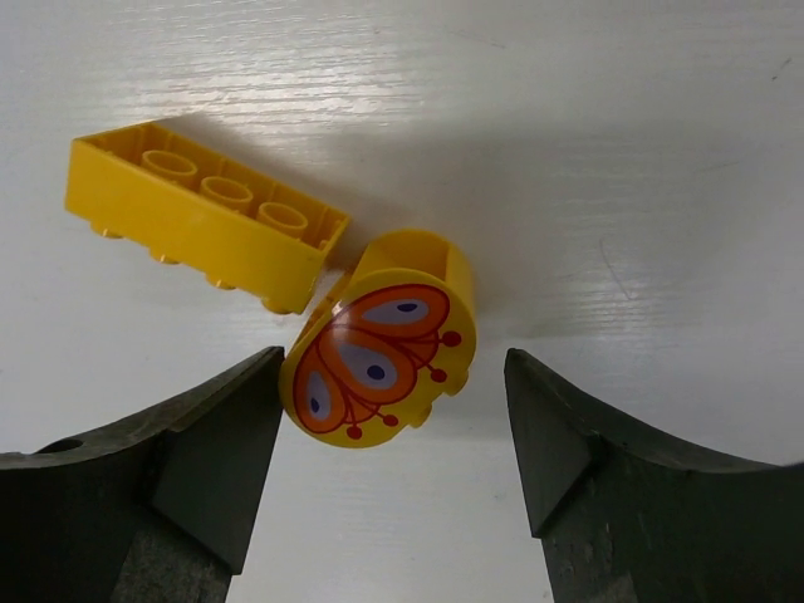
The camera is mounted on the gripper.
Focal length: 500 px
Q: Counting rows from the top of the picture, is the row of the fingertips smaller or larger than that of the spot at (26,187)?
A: Larger
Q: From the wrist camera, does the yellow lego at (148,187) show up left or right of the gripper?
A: Left
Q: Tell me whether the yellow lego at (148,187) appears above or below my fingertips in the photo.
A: Above
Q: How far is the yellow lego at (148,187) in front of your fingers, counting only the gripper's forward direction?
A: 11 millimeters
